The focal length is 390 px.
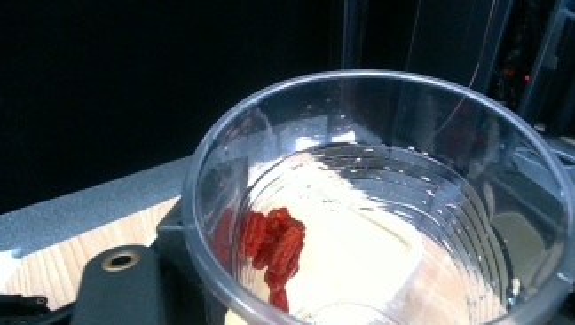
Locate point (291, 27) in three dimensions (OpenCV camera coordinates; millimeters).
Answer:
(19, -470, 1357)

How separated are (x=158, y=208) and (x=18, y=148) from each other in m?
0.818

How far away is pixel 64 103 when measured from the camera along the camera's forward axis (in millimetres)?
1123

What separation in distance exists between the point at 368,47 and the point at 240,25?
0.481m

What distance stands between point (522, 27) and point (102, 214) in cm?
183.0

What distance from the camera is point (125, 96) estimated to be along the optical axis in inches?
46.96

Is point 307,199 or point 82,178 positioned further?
point 82,178

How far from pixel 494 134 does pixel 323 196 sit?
0.224 feet

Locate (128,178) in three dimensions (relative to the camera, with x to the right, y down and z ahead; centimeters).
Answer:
(-59.0, 6.1, 149.3)

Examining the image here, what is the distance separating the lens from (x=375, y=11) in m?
1.350

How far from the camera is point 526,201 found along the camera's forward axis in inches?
3.33

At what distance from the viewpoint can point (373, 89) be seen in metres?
0.124

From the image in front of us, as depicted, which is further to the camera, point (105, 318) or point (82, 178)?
point (82, 178)

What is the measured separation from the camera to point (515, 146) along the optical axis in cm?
8.9

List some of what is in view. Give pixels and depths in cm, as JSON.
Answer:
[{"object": "cup", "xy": [387, 224], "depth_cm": 15.3}]

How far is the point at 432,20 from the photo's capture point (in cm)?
123.2

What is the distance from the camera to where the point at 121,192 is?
1.434m

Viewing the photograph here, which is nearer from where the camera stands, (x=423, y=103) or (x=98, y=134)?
(x=423, y=103)
